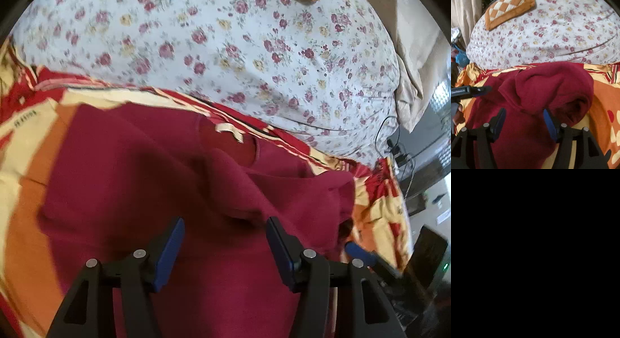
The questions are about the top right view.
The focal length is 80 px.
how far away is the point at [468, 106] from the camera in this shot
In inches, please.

11.2 inches

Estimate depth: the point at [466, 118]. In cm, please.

22.8 centimeters

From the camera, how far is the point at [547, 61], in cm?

36.1 centimeters

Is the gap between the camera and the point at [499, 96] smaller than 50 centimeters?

Yes

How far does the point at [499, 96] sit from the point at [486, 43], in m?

0.527 meters

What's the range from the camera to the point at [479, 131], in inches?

2.1 inches

